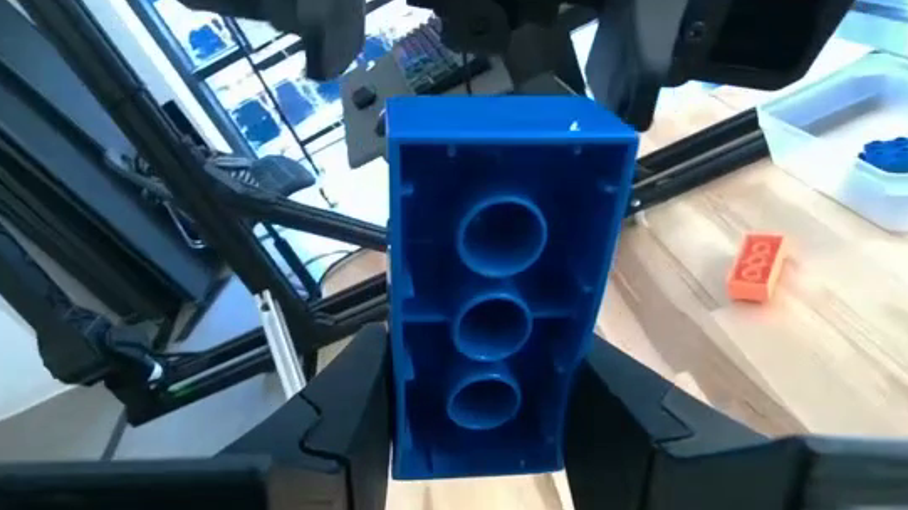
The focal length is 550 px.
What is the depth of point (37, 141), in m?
2.439
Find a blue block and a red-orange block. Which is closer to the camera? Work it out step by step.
Blue block: pixel (512, 165), depth ≈ 7.5 cm
Red-orange block: pixel (759, 265), depth ≈ 46.9 cm
Comparison: 7.5 < 46.9
Answer: blue block
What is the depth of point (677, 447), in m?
0.060
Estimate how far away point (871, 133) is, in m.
0.565
